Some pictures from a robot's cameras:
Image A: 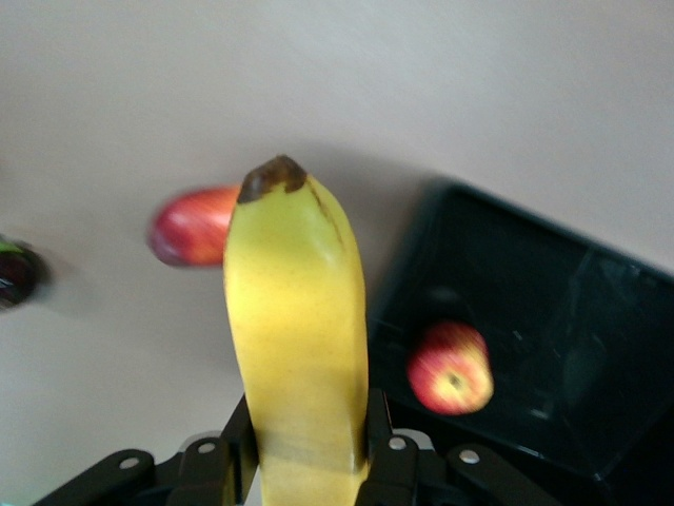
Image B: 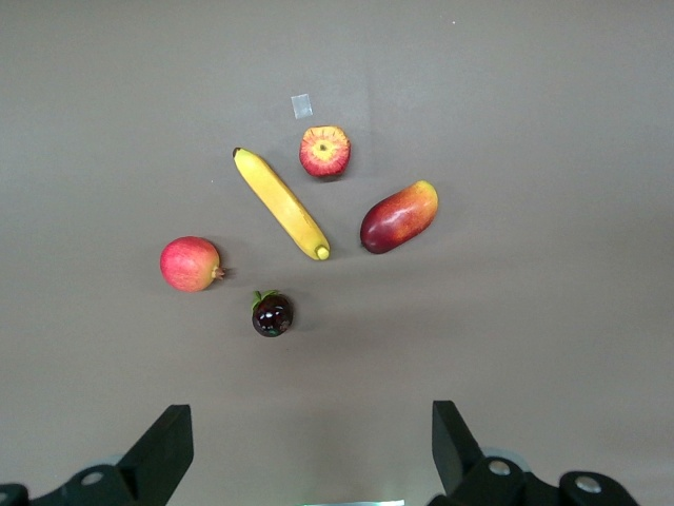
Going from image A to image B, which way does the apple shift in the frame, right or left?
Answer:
Left
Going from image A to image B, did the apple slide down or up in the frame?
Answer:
Up
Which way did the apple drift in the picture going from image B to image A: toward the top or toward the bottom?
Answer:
Toward the bottom
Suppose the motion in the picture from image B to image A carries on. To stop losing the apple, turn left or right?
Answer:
Right
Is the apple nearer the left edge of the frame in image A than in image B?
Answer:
No
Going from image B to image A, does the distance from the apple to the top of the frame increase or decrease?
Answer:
Increase
